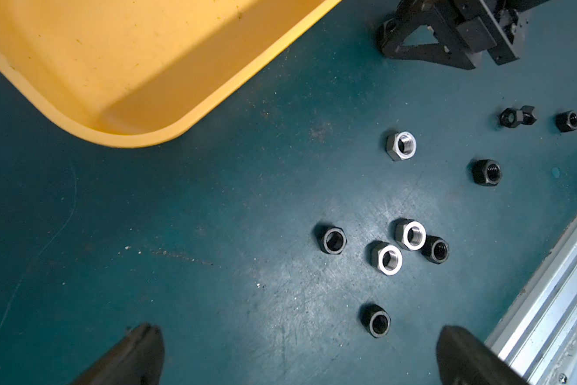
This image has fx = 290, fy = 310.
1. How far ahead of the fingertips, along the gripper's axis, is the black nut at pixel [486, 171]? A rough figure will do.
21 centimeters
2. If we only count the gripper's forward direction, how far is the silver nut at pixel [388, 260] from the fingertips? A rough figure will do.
14 centimeters
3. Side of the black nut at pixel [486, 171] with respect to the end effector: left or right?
right
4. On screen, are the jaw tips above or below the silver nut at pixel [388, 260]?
below
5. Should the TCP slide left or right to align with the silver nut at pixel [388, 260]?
right
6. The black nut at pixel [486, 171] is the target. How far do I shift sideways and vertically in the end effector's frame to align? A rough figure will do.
19 centimeters to the right; 4 centimeters down
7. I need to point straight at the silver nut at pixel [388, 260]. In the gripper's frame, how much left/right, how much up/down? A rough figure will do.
8 centimeters to the right; 9 centimeters down
